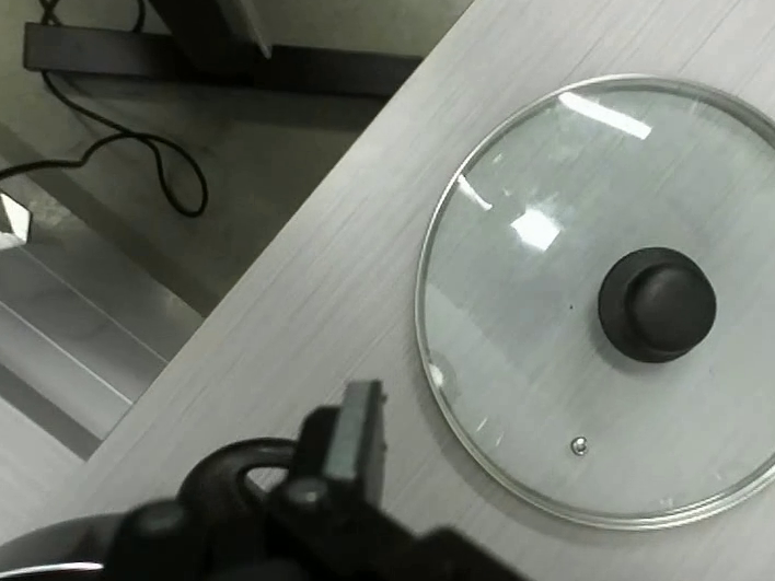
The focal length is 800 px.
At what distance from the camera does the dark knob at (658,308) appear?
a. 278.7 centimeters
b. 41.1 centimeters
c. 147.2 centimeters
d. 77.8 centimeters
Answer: b
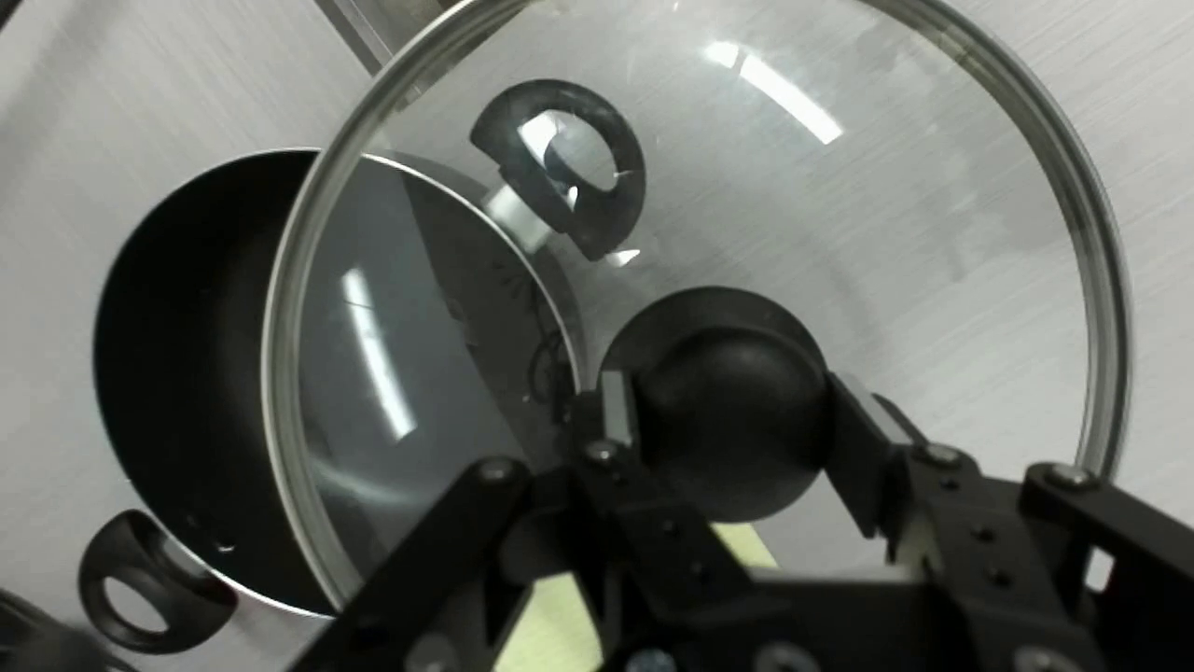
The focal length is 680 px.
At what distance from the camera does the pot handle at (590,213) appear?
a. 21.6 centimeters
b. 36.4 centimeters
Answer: a
